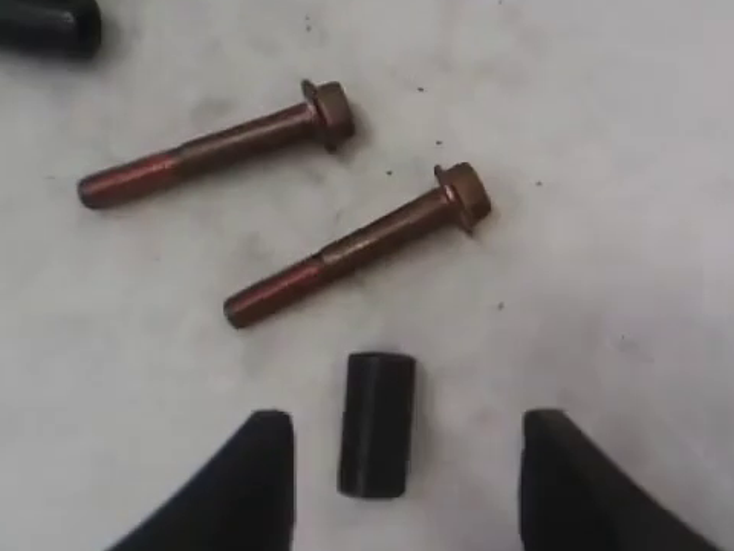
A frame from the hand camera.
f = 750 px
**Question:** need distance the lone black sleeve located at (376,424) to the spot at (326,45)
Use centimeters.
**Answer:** 10.5 cm

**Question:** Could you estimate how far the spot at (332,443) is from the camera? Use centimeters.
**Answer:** 20.5 cm

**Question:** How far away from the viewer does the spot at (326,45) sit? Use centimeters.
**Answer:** 20.9 cm

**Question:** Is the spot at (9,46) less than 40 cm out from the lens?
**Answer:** yes

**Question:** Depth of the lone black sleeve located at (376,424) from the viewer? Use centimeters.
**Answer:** 19.0 cm

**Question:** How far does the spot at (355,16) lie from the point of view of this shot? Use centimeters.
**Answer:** 21.0 cm

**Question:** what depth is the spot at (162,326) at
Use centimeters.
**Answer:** 20.8 cm

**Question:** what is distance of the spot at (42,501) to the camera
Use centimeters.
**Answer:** 20.9 cm

